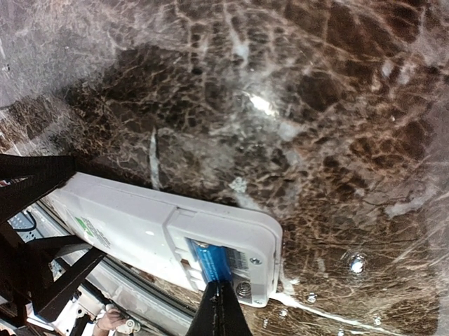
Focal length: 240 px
What lateral correction lines the TCP up with the blue battery at <212, 257>?
It's 0.2 centimetres to the left.

what depth is the blue battery at <212, 257> at
Depth: 7.7 centimetres.

In the gripper's camera frame: up or down to point at the blue battery at <212, 257>?
Up, in the camera frame.

